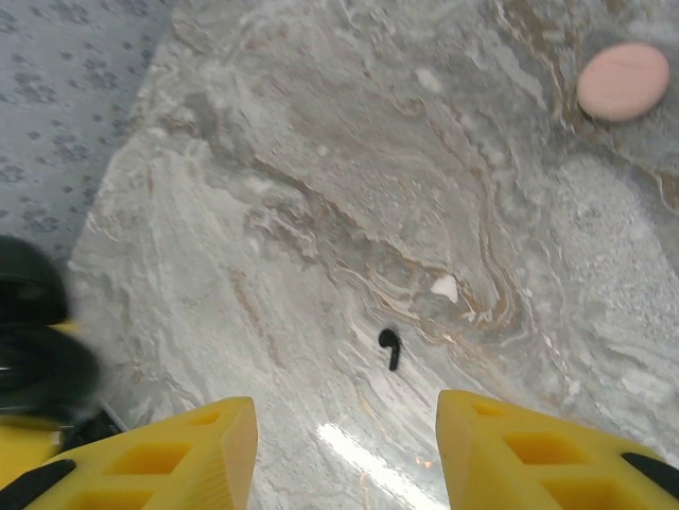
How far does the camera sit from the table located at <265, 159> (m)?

0.436 m

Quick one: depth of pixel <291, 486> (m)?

0.348 m

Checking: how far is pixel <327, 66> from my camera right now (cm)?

41.7 cm

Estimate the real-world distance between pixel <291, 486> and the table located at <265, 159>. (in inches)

12.2 in

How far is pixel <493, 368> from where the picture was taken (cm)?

28.6 cm

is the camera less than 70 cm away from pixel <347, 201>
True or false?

true

